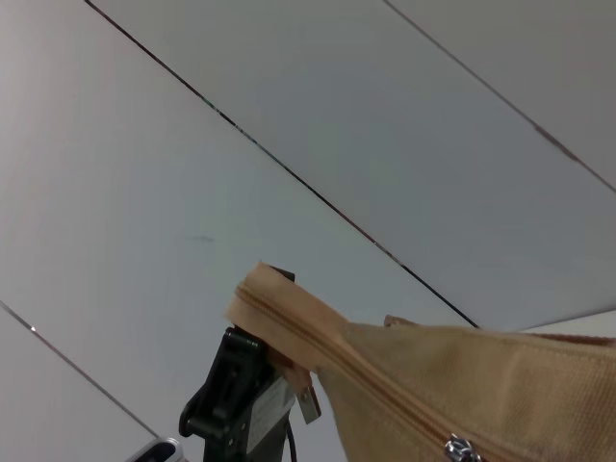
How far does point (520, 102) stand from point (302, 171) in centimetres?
40.7

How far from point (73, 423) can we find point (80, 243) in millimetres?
233

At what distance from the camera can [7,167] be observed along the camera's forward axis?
80.5cm

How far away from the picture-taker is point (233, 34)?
718 mm

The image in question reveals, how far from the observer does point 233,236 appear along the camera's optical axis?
0.845 m

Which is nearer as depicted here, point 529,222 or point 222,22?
point 529,222

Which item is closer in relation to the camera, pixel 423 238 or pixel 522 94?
pixel 522 94

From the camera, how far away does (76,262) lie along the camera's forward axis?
791mm

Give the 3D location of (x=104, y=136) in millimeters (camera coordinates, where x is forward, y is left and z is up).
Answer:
(844, 302, 138)

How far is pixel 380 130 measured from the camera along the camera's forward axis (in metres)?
0.671

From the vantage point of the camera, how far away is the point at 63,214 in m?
0.804

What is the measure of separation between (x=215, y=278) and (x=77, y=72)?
0.365m

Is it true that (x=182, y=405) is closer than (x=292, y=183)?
Yes

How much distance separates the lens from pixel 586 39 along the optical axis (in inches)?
16.76

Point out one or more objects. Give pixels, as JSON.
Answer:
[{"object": "zipper", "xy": [385, 395]}]

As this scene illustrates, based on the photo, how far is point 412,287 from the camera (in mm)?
882

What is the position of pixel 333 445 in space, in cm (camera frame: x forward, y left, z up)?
(80.1, -2.6, -29.1)

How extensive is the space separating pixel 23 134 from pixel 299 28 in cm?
44.3
